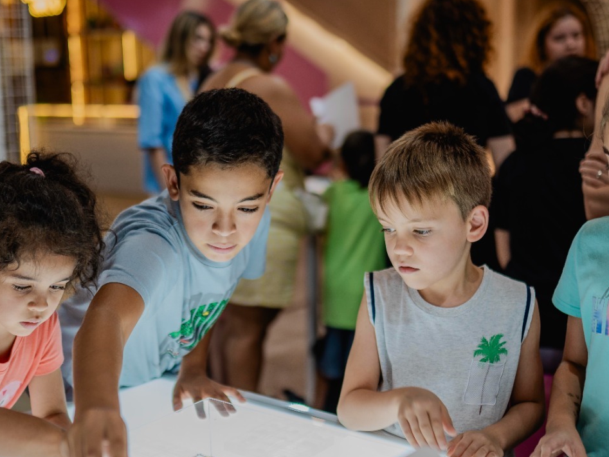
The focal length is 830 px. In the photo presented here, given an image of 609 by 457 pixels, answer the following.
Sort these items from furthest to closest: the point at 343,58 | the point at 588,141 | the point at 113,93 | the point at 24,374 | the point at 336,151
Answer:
the point at 113,93
the point at 343,58
the point at 336,151
the point at 588,141
the point at 24,374

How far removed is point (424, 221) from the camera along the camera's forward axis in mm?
1364

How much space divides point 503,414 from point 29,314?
2.57 ft

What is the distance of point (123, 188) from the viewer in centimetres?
739

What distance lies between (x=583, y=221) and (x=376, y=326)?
0.94 meters

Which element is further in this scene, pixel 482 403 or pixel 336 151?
pixel 336 151

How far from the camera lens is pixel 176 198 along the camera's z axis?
4.93ft

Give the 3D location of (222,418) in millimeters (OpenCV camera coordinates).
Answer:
(-118, 275, 1186)

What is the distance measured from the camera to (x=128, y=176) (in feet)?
24.0

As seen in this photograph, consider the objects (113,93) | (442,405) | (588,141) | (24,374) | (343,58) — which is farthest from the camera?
(113,93)

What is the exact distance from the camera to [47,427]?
35.7 inches

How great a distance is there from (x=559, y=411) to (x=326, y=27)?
240 inches

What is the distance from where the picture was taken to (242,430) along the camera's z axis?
118cm

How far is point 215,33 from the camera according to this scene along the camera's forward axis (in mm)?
3903

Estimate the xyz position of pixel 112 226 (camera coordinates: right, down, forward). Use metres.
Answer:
(-0.35, 0.00, 1.52)

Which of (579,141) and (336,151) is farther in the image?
(336,151)

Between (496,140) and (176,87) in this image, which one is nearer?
(496,140)

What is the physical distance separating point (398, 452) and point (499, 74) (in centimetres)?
414

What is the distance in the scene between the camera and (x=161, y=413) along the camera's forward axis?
4.41ft

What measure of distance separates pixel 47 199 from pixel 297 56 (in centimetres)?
565

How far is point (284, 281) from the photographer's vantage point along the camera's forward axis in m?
2.72

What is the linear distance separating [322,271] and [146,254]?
1.63 m

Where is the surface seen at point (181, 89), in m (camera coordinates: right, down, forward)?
(-0.56, -0.63, 3.81)
